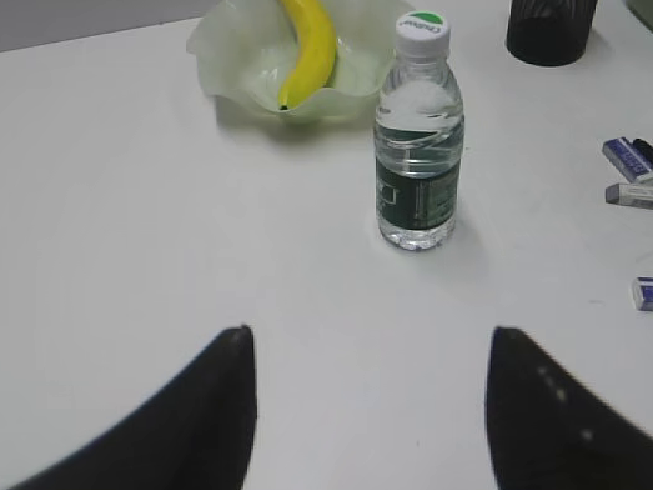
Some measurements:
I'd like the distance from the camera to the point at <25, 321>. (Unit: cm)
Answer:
~43.8cm
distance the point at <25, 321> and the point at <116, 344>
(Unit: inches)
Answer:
~2.8in
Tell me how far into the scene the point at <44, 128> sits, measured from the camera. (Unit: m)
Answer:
~0.576m
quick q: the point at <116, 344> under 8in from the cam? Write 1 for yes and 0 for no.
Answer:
0
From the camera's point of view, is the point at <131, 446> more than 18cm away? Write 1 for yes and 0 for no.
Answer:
0
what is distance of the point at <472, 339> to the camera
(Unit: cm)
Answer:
~40.1cm
